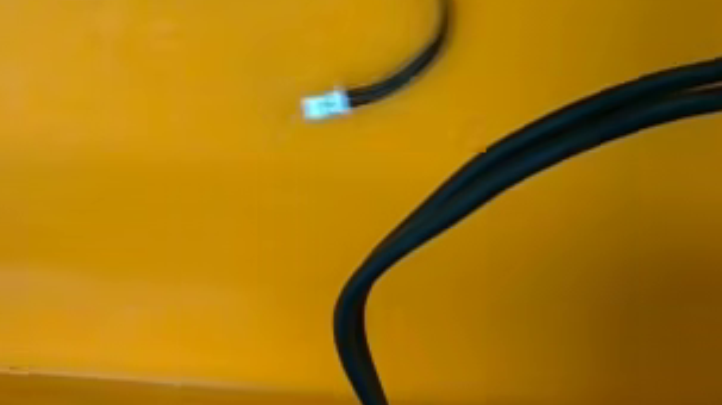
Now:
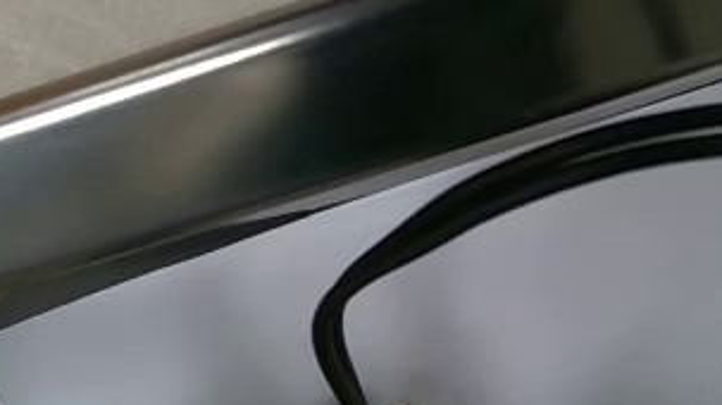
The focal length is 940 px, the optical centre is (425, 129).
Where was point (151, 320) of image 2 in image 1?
out of view
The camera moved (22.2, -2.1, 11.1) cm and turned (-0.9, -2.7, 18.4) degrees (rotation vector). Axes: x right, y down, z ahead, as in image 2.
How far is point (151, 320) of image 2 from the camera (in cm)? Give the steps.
In image 1: out of view, so can't triangulate
Estimated depth ≈ 9.5 cm
